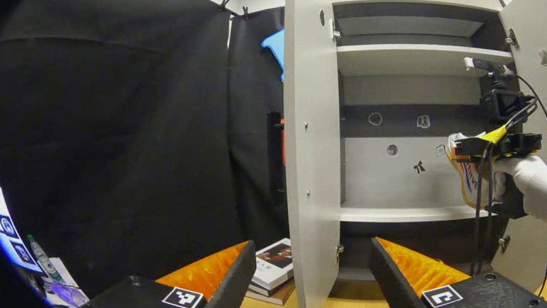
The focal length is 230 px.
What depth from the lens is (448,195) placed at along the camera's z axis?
523 mm

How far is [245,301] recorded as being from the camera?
1.722 feet

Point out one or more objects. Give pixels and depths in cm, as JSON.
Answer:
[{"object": "cabinet", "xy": [411, 58], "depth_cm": 41.6}]

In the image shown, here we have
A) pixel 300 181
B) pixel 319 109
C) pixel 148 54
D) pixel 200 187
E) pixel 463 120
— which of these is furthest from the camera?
pixel 200 187

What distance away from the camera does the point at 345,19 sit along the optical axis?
1.668 ft

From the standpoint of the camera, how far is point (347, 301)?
0.48 m

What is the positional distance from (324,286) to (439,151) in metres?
0.52

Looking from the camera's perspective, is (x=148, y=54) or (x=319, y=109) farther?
(x=148, y=54)

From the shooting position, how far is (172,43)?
746 millimetres

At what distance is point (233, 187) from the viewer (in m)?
1.05

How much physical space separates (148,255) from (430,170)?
101.1cm

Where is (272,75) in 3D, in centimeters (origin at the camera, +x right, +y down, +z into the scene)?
(-1.4, -39.7, 96.1)

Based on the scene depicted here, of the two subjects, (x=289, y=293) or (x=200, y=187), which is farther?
(x=200, y=187)

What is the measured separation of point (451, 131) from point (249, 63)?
2.978 feet

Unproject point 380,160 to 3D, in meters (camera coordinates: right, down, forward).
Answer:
(0.306, 0.023, 0.599)

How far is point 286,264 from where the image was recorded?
1.914 ft

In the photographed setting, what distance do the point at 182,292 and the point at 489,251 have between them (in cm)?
67.3

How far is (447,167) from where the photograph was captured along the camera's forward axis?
0.52 metres
